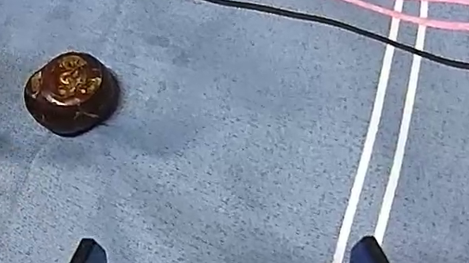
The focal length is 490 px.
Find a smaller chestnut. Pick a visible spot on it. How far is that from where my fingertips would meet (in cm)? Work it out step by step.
Where the fingertips would meet: pixel (235, 257), depth ~ 12.9 cm
Smaller chestnut: pixel (72, 92), depth ~ 21.7 cm
Ahead = object depth - fingertip depth = 21.7 - 12.9 = 8.8 cm
Right of the fingertips ~ -7.5 cm
Down from the fingertips ~ -5.1 cm
Straight-line distance = sqrt(ahead**2 + right**2 + down**2) = sqrt(8.8**2 + (-7.5)**2 + (-5.1)**2) = 12.6 cm
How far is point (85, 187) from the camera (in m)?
0.211
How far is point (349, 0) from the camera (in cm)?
23.5
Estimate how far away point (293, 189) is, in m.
0.196
